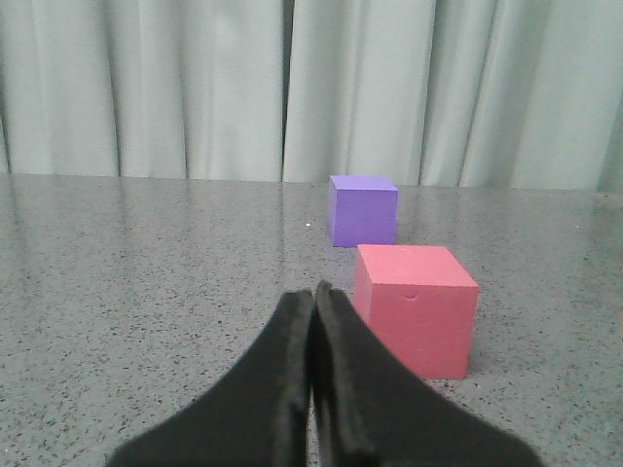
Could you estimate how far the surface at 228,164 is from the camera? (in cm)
72.7
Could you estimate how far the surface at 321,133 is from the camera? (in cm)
73.0
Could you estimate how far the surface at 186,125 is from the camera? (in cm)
70.9
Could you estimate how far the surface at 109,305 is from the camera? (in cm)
34.6
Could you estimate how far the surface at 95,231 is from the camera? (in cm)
49.2
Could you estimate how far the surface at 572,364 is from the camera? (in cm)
30.0
